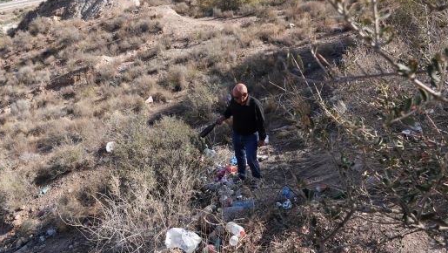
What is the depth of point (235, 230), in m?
3.720
